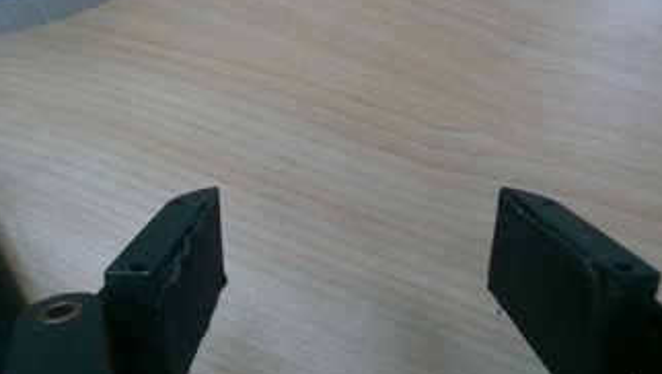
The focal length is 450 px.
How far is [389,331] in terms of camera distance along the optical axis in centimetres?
12.5

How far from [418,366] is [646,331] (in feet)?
0.211

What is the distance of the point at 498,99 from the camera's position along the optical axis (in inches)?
7.01

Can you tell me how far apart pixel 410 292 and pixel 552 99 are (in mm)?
104

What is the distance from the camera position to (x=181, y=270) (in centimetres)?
7.3

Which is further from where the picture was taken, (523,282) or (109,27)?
(109,27)

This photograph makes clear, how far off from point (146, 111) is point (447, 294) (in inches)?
4.83

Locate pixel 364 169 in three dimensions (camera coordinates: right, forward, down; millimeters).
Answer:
(12, 155, -6)

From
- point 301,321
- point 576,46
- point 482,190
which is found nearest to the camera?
point 301,321

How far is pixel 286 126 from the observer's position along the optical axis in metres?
0.164

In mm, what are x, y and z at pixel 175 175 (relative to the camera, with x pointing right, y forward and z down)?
(-52, 149, -4)

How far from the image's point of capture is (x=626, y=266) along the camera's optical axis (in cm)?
6.8

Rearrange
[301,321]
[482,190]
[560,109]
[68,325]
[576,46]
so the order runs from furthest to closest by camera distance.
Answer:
[576,46] > [560,109] > [482,190] > [301,321] > [68,325]

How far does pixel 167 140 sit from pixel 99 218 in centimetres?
3.6

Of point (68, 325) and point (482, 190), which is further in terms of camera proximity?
point (482, 190)

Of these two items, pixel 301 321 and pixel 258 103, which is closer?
pixel 301 321

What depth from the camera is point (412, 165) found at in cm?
15.7

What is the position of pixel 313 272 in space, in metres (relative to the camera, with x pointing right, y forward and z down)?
(-0.005, 0.133, 0.025)

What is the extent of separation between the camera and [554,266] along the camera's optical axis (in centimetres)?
7.8

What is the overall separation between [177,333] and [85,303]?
1.5cm

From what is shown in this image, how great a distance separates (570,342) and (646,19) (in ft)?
0.675

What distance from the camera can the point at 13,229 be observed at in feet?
0.441

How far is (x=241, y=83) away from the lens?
175 millimetres
